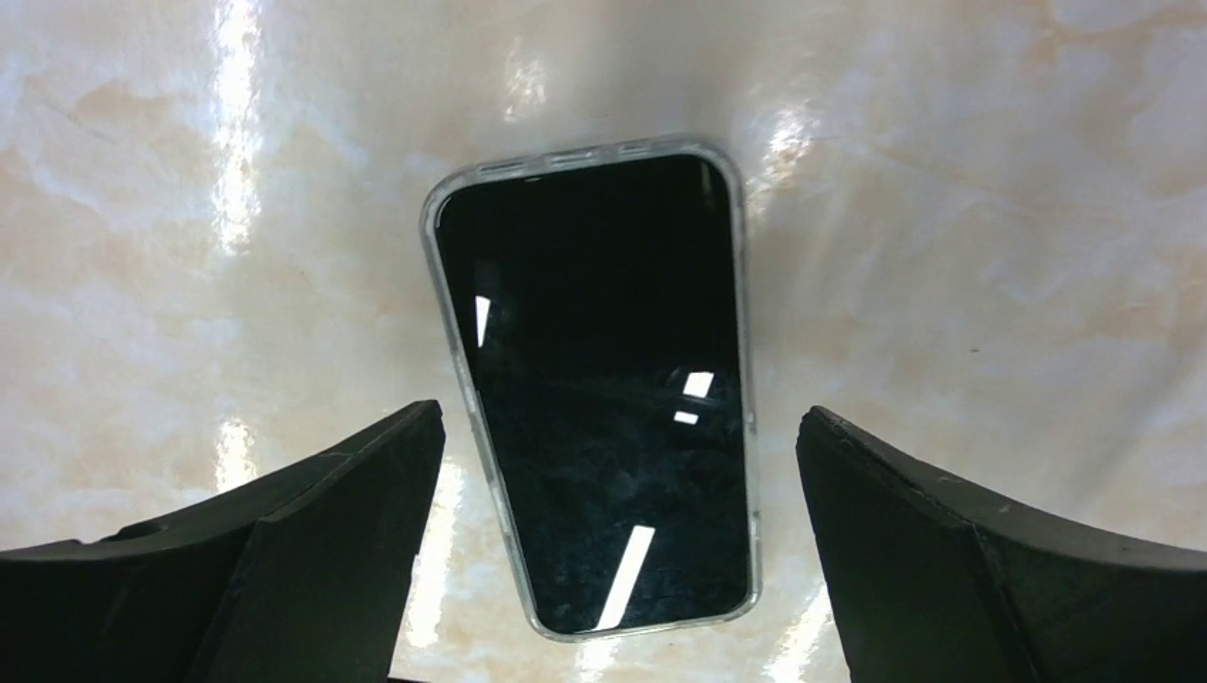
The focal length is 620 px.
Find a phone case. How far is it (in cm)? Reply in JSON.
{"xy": [543, 164], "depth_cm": 14.6}
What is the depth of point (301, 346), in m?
0.165
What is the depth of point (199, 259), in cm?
15.3
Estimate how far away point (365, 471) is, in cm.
10.5
